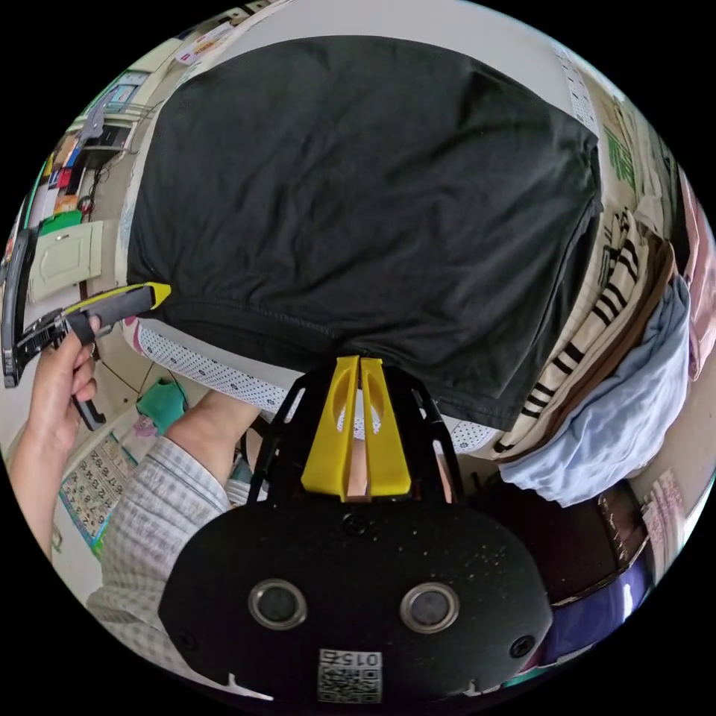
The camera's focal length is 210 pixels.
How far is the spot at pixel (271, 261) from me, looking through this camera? Somewhere near 0.175 m.
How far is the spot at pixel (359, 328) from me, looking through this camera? Somewhere near 0.197 m.
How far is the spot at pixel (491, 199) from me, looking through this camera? Somewhere near 0.121 m.
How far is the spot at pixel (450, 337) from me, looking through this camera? Somewhere near 0.187 m.
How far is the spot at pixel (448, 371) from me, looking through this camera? Somewhere near 0.199 m.
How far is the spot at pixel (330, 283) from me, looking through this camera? Somewhere near 0.178 m.
